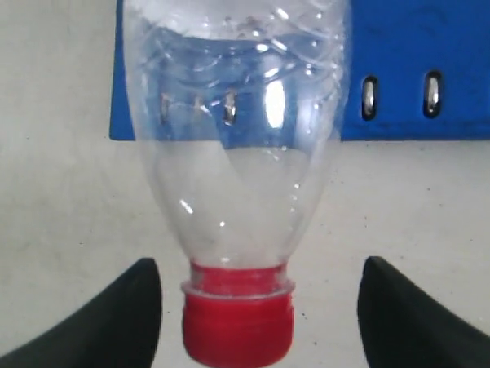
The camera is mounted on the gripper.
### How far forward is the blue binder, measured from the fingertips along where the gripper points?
2.6 cm

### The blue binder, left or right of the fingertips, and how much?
right 6.1 cm

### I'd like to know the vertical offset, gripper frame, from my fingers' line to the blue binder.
up 6.9 cm

